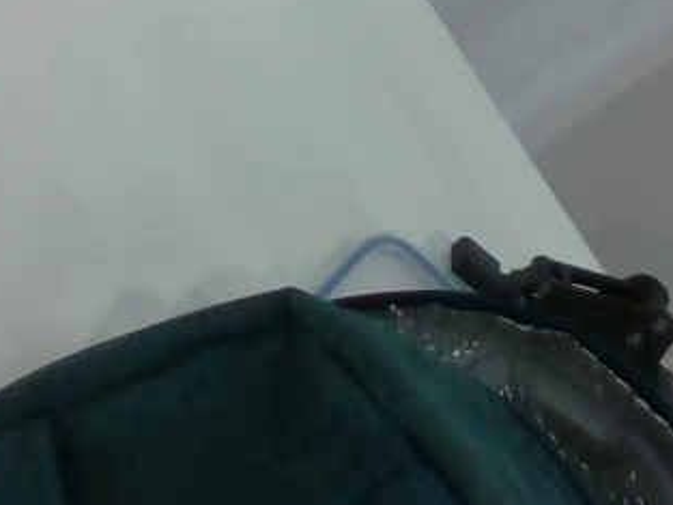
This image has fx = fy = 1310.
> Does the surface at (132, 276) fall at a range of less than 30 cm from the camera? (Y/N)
N.
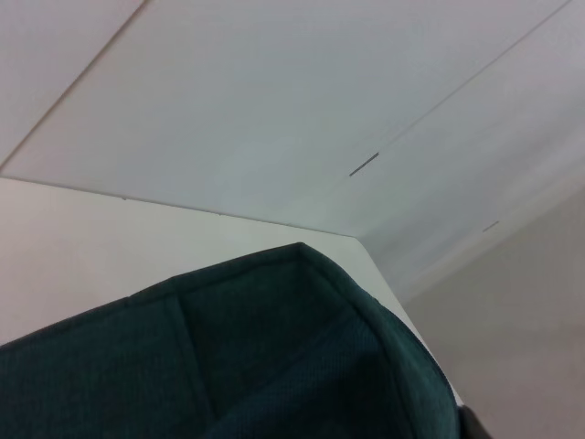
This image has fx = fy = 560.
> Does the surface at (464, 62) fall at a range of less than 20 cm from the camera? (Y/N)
N.
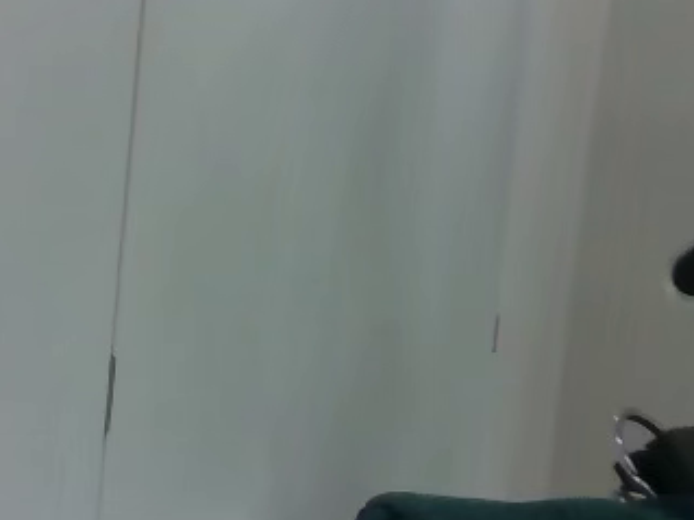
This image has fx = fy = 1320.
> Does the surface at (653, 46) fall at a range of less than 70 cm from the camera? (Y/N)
N.
